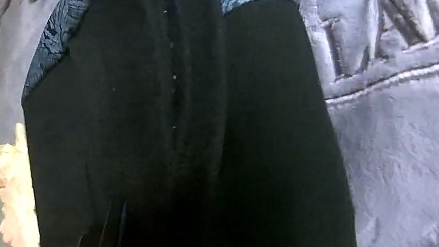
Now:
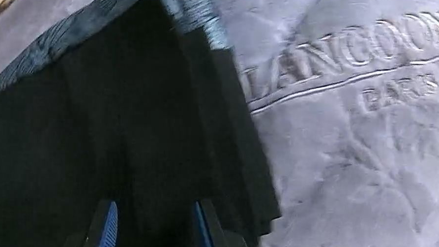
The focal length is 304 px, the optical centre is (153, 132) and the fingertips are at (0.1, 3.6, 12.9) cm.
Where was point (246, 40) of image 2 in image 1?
out of view
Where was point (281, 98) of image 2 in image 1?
[385, 78]
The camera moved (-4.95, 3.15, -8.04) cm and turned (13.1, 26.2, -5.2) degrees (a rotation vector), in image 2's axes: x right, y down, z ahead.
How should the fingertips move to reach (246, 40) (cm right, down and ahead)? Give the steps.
Same point in image 1: out of view, so can't triangulate
Estimated depth ≈ 20.8 cm
Right of the camera ≈ 6.8 cm
Down from the camera ≈ -6.8 cm
Offset = (right, down, depth) − fingertips = (6.8, -6.8, 20.8) − (0.1, 3.6, 12.9) = (6.7, -10.4, 7.9) cm
Between the fingers? no
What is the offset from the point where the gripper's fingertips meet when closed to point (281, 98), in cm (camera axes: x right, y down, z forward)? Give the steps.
Same point in image 1: (385, 78)
Lens distortion: too large to triangulate
Estimated depth ≈ 18.8 cm
Right of the camera ≈ 8.5 cm
Down from the camera ≈ -2.3 cm
Offset = (right, down, depth) − fingertips = (8.5, -2.3, 18.8) − (0.1, 3.6, 12.9) = (8.4, -5.9, 5.9) cm
Between the fingers? no
